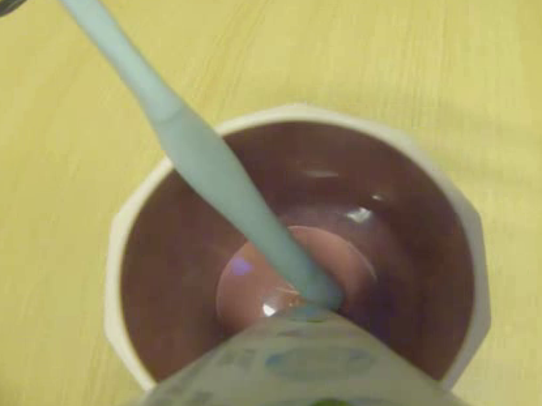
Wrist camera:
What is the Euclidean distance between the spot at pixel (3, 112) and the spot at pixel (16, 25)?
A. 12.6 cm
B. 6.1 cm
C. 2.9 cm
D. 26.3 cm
A
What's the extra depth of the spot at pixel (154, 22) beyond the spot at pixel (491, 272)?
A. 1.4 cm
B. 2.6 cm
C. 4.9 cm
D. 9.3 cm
D
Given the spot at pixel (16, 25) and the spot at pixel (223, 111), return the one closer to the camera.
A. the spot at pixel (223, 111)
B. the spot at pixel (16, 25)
A
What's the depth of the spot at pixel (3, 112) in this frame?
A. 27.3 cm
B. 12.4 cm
A
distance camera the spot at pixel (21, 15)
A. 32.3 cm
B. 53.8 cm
A
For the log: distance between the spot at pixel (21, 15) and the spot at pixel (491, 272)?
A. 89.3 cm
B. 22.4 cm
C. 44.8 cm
C
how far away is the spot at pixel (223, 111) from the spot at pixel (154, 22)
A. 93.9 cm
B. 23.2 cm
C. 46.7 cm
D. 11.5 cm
D
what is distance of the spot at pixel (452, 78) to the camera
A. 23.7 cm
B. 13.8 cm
A
